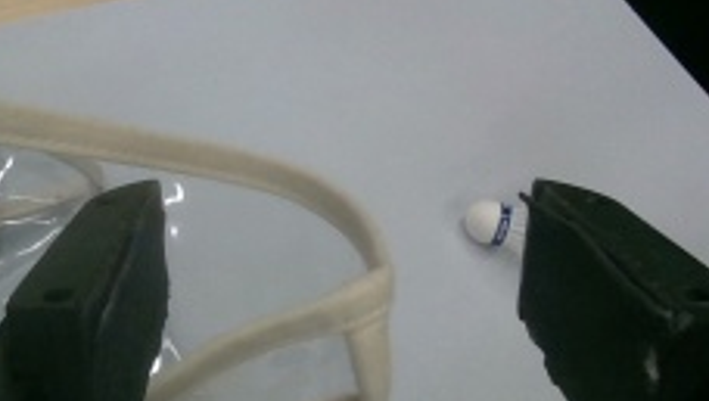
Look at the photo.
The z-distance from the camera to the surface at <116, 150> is 17.7 cm.
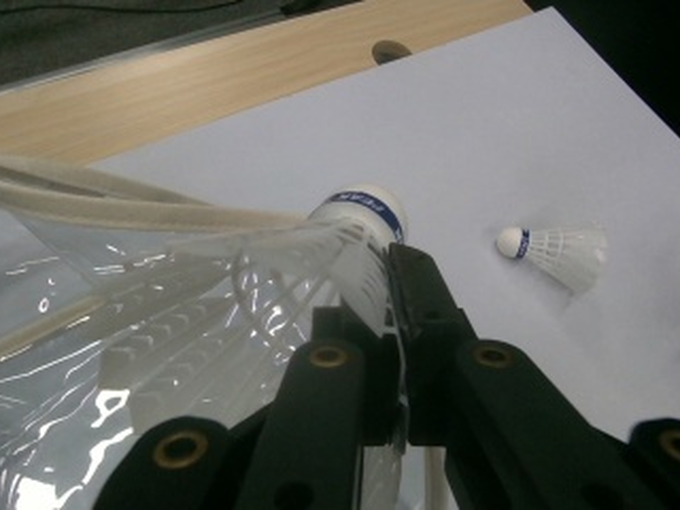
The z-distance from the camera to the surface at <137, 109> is 38.7 cm.
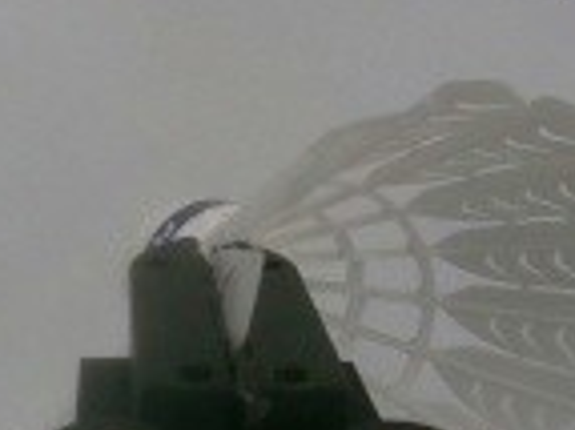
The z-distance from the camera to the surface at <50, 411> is 18.2 cm.
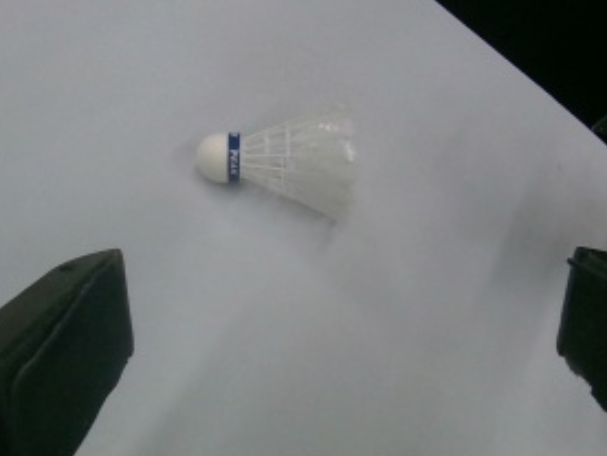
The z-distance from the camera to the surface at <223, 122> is 27.9 cm.
